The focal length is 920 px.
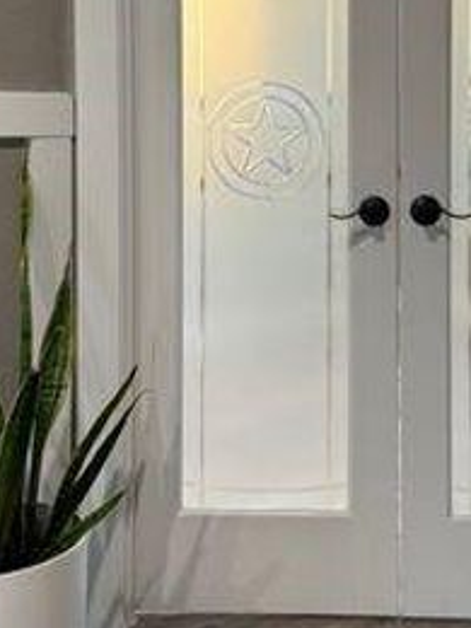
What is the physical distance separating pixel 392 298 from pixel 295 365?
260 millimetres

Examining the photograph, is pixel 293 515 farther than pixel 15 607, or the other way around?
pixel 293 515

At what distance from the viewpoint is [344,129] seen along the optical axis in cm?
191

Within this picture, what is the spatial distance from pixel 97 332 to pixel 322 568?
712mm

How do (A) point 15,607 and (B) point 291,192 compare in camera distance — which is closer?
(A) point 15,607

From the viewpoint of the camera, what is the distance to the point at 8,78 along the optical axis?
1825mm

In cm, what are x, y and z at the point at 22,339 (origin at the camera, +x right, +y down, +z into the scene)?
(-38, 4, 173)

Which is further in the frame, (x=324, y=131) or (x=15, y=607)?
(x=324, y=131)

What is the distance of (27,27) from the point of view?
6.01 feet

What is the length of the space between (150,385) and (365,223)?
57cm

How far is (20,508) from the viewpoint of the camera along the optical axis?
1703 millimetres

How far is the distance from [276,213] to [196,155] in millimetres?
212

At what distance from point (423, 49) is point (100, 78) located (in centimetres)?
67

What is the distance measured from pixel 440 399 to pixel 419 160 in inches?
20.2

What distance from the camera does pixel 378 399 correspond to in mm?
2013

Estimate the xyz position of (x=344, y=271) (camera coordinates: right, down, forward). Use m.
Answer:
(0.23, -0.09, 1.98)

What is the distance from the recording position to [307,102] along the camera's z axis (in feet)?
6.30

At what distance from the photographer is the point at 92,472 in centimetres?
177

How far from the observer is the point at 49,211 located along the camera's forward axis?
6.26 ft

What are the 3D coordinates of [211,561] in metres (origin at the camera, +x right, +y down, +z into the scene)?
(-0.05, 0.52, 2.14)

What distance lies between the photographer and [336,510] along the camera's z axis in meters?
2.09
